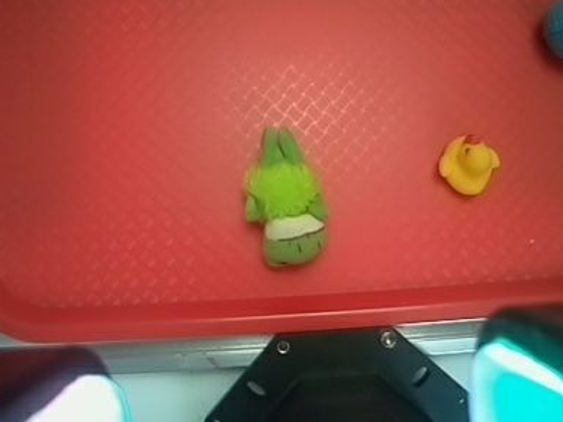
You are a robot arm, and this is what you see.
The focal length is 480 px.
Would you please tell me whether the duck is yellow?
Yes, the duck is yellow.
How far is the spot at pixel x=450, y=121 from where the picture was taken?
approx. 11.2 inches
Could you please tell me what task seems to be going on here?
Picking up small toys
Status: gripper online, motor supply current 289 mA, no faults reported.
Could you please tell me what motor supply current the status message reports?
The reported motor supply current is 289 mA.
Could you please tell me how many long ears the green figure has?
The green figure has two long ears.
